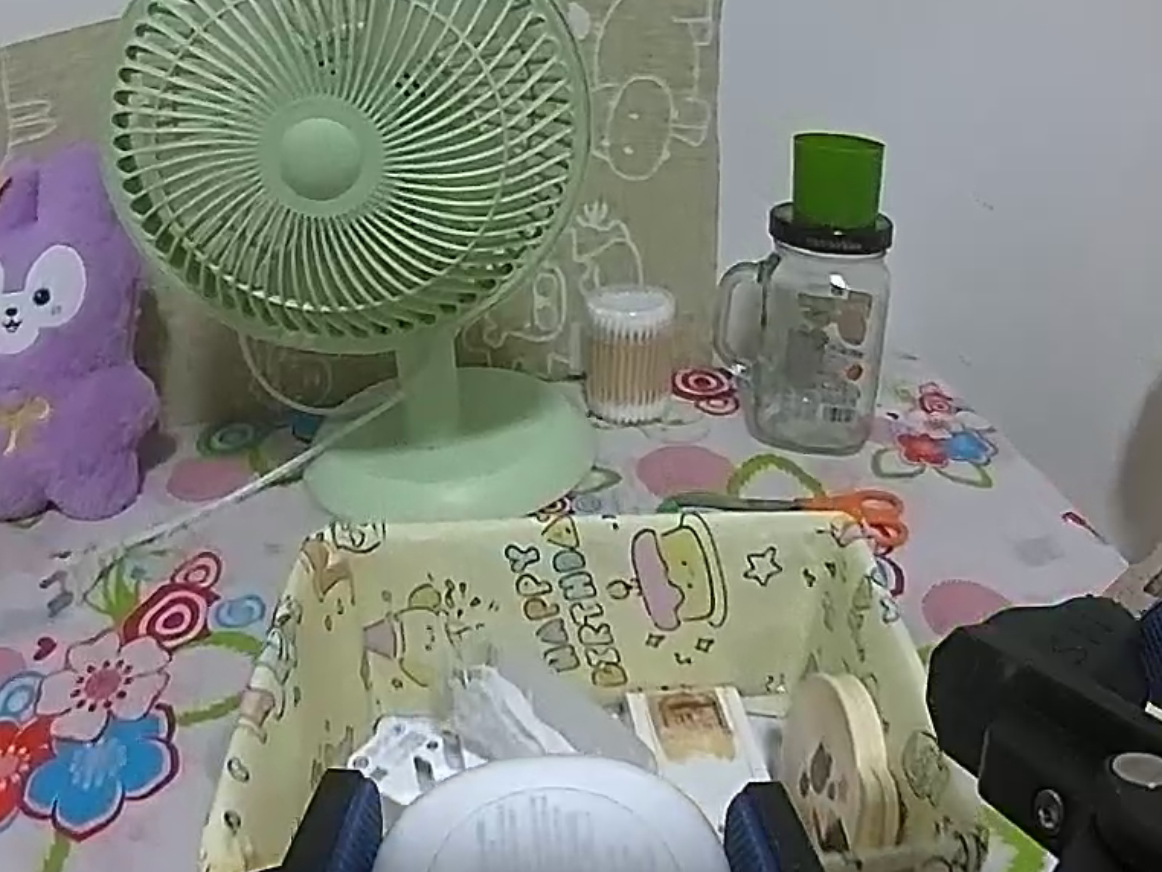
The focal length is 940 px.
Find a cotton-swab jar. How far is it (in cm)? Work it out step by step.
Pixel: (629, 352)
Edges: (630, 287), (630, 423)
Size in the image = 423 − 287 = 136 px
Actual size ≈ 8.7 cm
Depth = focal length × actual size / size in the image = 940 × 8.7 / 136 = 60.1 cm
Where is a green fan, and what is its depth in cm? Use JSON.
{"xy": [354, 171], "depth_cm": 34.9}
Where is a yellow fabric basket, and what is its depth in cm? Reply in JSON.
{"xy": [578, 577], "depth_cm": 33.4}
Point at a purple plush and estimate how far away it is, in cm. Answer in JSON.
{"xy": [57, 359], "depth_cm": 48.6}
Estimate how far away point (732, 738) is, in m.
0.331
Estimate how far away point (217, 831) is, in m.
0.219
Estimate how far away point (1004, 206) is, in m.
0.629
